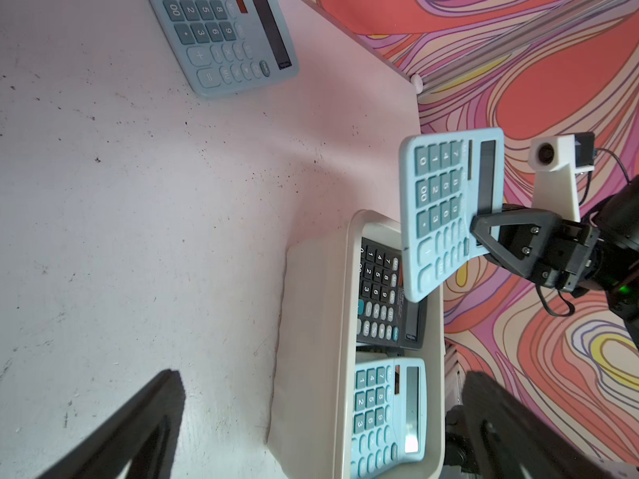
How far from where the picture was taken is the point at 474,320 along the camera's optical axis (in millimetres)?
726

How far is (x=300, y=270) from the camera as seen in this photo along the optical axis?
33.5 cm

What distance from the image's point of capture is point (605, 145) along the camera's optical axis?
517mm

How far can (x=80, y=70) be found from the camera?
9.64 inches

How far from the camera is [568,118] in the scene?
555 mm

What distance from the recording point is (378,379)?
32.0 centimetres

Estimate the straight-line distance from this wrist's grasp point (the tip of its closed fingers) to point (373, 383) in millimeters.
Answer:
250

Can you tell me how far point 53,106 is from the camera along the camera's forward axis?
232 mm

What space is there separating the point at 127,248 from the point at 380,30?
62.2 centimetres

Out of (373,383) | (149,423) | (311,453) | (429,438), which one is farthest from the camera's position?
(429,438)

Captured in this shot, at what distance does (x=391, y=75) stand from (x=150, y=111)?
0.56 metres

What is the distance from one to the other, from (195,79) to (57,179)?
0.16 metres

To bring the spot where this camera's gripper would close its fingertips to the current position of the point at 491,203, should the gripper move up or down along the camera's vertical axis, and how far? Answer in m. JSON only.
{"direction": "up", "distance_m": 0.083}

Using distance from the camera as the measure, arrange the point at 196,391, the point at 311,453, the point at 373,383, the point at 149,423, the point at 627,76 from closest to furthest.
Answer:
the point at 149,423
the point at 311,453
the point at 196,391
the point at 373,383
the point at 627,76

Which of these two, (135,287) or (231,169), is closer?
(135,287)

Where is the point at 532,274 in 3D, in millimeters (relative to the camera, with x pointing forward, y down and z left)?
(266, 34, -223)

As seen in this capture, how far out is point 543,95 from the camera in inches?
23.02

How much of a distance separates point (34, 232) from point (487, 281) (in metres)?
0.83

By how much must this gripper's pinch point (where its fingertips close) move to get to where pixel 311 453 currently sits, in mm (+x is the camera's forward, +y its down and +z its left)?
(160, 139, 13)

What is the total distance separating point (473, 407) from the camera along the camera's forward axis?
0.09 meters

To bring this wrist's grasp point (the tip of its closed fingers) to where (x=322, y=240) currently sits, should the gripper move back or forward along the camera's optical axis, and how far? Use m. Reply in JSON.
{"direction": "forward", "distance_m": 0.212}

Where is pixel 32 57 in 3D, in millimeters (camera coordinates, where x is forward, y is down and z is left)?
(226, -135, 226)

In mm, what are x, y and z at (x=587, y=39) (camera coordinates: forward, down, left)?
(528, -401, -573)

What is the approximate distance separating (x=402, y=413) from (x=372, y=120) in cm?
50.0

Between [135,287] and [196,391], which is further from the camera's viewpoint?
[196,391]

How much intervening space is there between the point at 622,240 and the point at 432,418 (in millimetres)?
290
